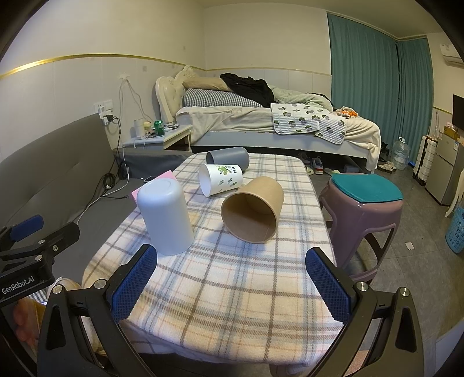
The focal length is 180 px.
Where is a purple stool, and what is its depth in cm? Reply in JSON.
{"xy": [365, 209], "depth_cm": 41.3}
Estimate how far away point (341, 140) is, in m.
1.279
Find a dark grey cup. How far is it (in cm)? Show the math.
Location: (228, 158)
Edges: (208, 151), (249, 160)
Span in the image = √((249 - 208)² + (160 - 151)²) = 42 px
Real span ≈ 11.1 cm
Depth = focal length × real span / span in the image = 180 × 11.1 / 42 = 47.6 cm
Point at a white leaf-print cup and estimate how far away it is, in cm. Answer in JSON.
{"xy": [222, 180], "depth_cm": 36.7}
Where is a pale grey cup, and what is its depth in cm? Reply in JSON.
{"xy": [165, 216], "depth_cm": 22.2}
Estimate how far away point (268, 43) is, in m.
2.020
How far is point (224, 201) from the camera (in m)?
0.260
